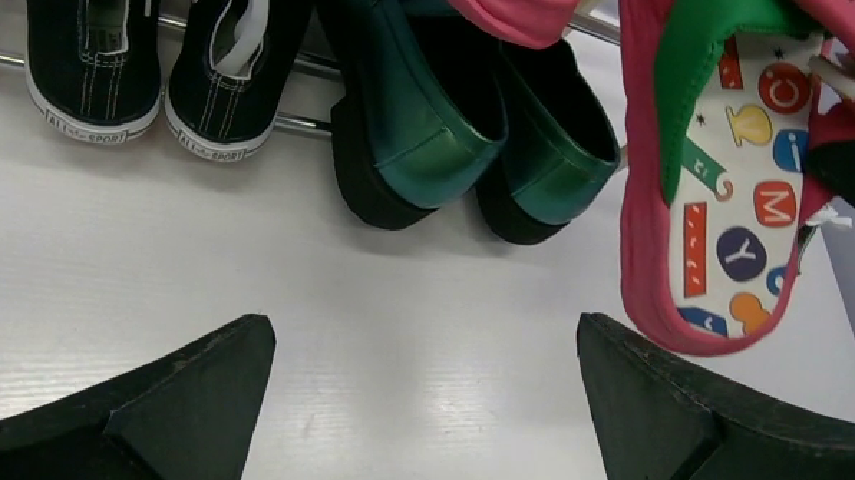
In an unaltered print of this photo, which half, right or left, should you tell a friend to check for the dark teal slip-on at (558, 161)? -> right
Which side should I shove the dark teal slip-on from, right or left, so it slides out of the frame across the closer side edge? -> left
